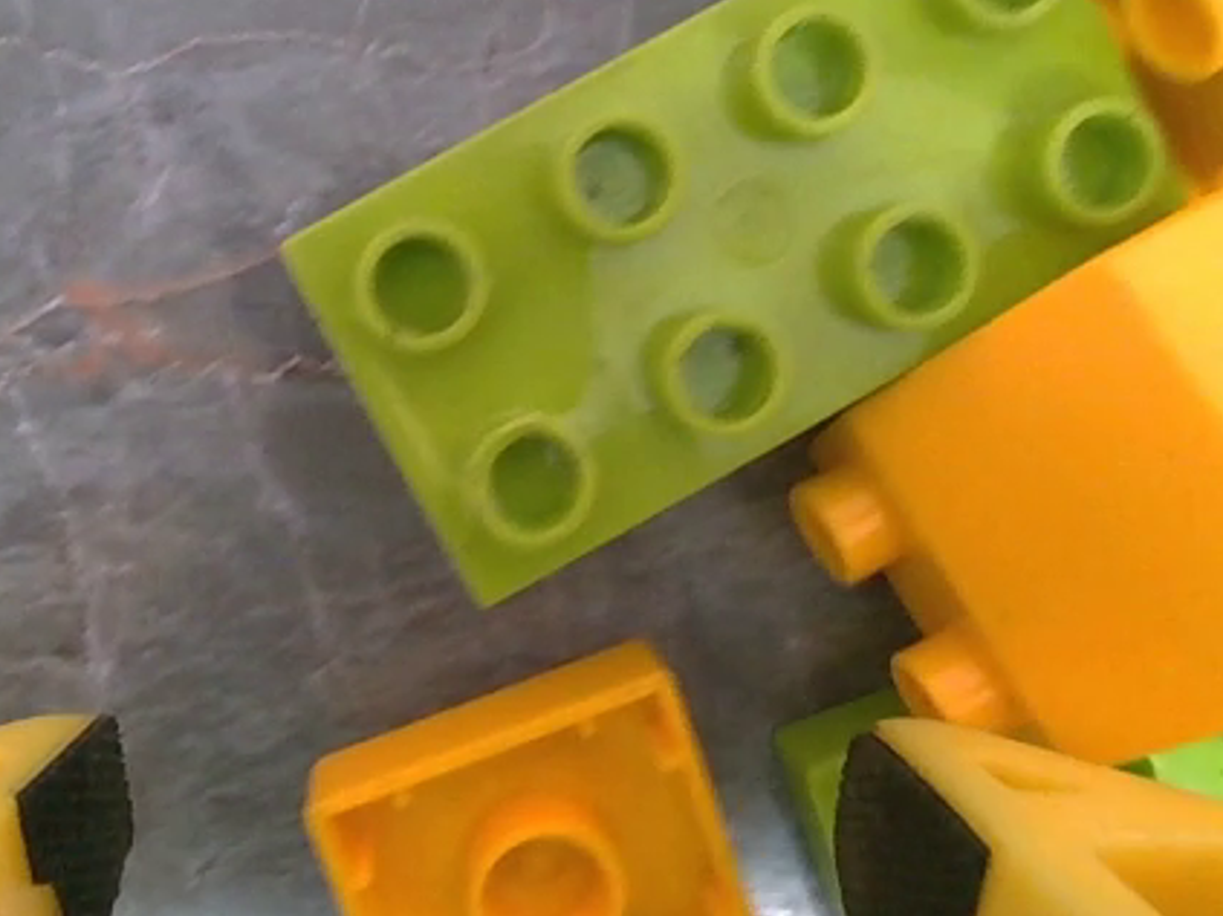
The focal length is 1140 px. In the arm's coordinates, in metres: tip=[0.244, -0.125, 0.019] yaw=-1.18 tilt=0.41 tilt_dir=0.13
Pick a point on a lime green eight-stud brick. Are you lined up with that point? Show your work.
Lime green eight-stud brick: at (744, 221)
Where the gripper would land: (483, 773)
Gap right in the picture ≈ 0.020 m
Gap up in the picture ≈ 0.045 m
Picture right, in the arm's axes = (cos(yaw), sin(yaw)) = (cos(-1.18), sin(-1.18)) = (0.381, -0.925)
Picture up, in the arm's axes = (-sin(yaw), cos(yaw)) = (0.925, 0.381)
Move = gap right * picture right + gap up * picture up = 0.020 * (0.381, -0.925) + 0.045 * (0.925, 0.381) = (0.049, -0.001) m
New position = tip + move = (0.244, -0.125) + (0.049, -0.001) = (0.293, -0.126) m
Distance to move = sqrt(0.049^2 + (-0.001)^2) = 0.049 m
Lined up (within 0.02 m)? 0.049 >= 0.02, so no
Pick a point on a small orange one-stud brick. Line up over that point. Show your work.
Small orange one-stud brick: at (542, 885)
Where the gripper would land: (483, 773)
Gap right in the picture ≈ 0.005 m
Gap up in the picture ≈ -0.011 m
Picture right, in the arm's axes = (cos(yaw), sin(yaw)) = (cos(-1.18), sin(-1.18)) = (0.381, -0.925)
Picture up, in the arm's axes = (-sin(yaw), cos(yaw)) = (0.925, 0.381)
Move = gap right * picture right + gap up * picture up = 0.005 * (0.381, -0.925) + (-0.011) * (0.925, 0.381) = (-0.008, -0.009) m
New position = tip + move = (0.244, -0.125) + (-0.008, -0.009) = (0.236, -0.134) m
Distance to move = sqrt((-0.008)^2 + (-0.009)^2) = 0.012 m
Lined up before moving (within 0.02 m)? 0.012 < 0.02, so yes
